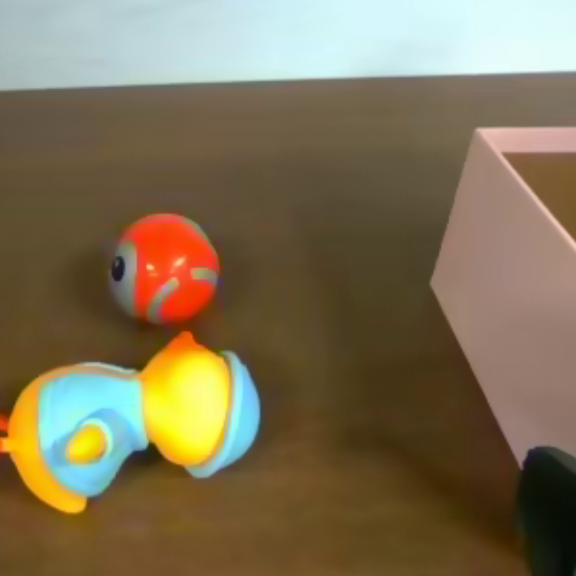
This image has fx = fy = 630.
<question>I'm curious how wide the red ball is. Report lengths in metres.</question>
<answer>0.055</answer>
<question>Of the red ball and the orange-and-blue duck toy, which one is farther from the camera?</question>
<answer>red ball</answer>
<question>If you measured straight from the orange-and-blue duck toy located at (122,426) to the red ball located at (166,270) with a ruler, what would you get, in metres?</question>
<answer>0.092</answer>
